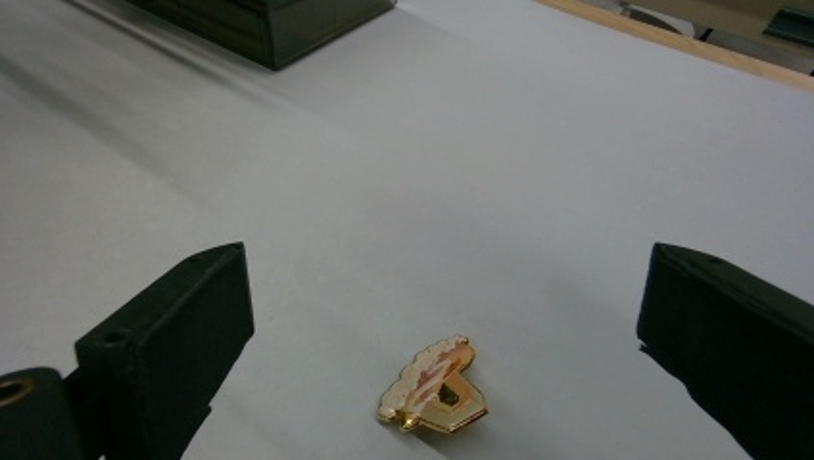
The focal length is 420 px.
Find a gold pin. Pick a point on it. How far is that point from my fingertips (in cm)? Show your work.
Where the fingertips would meet: at (439, 254), depth ≈ 11.2 cm
Gold pin: at (436, 384), depth ≈ 13.1 cm
Forward = object depth − fingertip depth = 13.1 − 11.2 = 1.9 cm
Right of the fingertips ≈ 0.1 cm
Down from the fingertips ≈ 4.2 cm
Straight-line distance = √(forward² + right² + down²) = √(1.9² + 0.1² + 4.2²) = 4.6 cm
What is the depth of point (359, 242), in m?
0.175
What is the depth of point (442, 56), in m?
0.282
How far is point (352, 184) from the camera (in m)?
0.196
